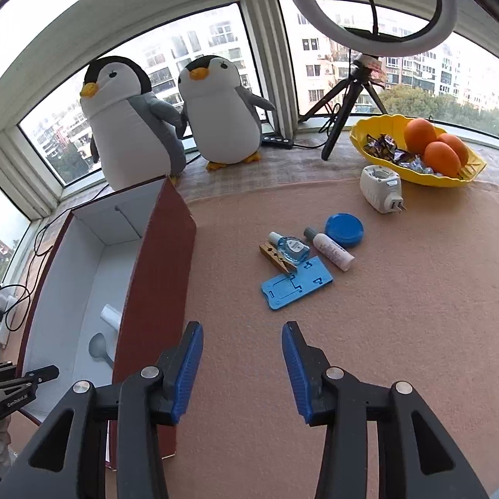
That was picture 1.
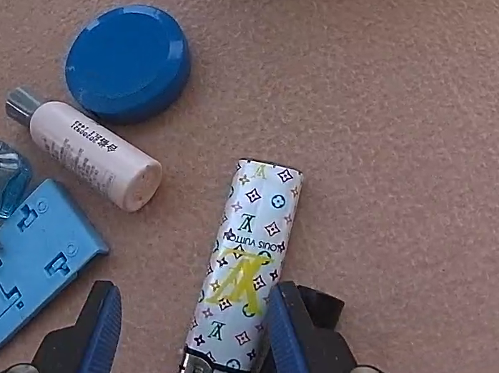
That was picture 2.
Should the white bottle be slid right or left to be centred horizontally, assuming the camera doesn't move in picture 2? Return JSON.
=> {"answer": "right"}
